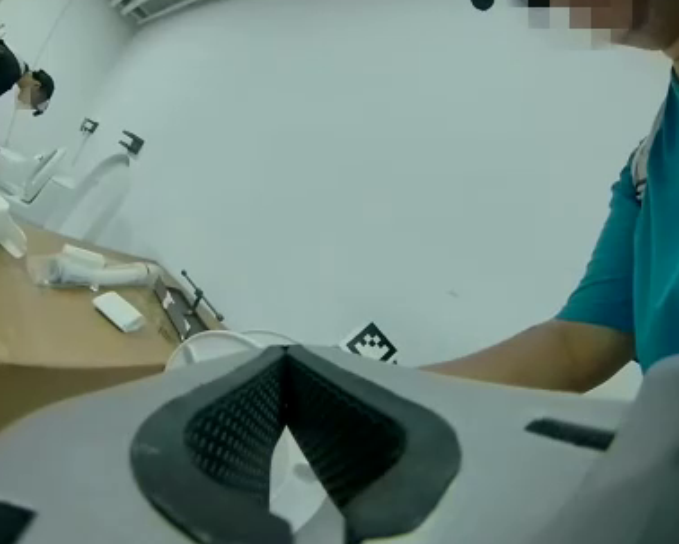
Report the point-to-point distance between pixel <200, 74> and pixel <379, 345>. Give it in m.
distance from pixel <200, 74> to pixel <379, 345> is roughly 1.706 meters

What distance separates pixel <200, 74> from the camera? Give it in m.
By my estimate, pixel <200, 74> is 1.173 meters from the camera.

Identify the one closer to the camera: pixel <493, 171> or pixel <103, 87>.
Comparing how far pixel <493, 171> and pixel <103, 87> are from the camera, the nearer is pixel <493, 171>.

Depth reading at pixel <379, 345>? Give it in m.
By my estimate, pixel <379, 345> is 0.373 meters from the camera.

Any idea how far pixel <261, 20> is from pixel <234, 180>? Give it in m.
Pixel <261, 20> and pixel <234, 180> sit about 1.133 meters from each other.

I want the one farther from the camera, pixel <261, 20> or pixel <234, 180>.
Measured from the camera, the farther of pixel <261, 20> and pixel <234, 180> is pixel <261, 20>.

